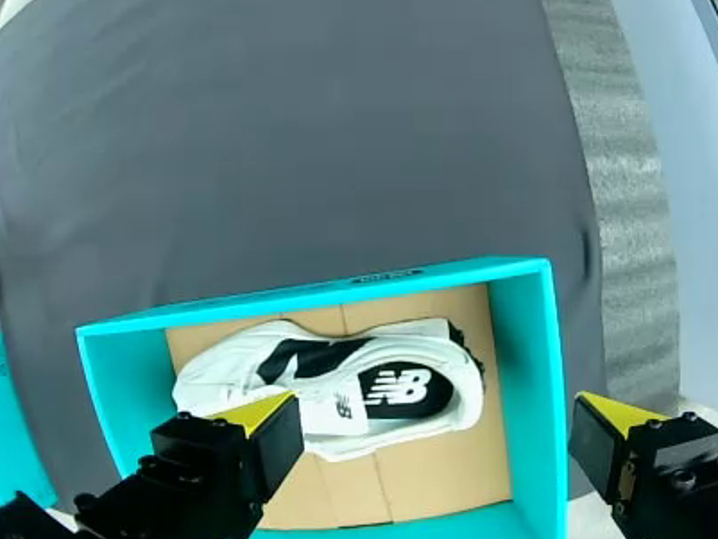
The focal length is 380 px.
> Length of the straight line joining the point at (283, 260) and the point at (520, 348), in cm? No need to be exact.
24cm
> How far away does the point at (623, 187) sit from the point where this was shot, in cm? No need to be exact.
35cm
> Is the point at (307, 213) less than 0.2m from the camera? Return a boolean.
false
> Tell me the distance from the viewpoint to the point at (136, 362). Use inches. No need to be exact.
13in
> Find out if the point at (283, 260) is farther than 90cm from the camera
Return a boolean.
false
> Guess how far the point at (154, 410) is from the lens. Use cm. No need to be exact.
33cm
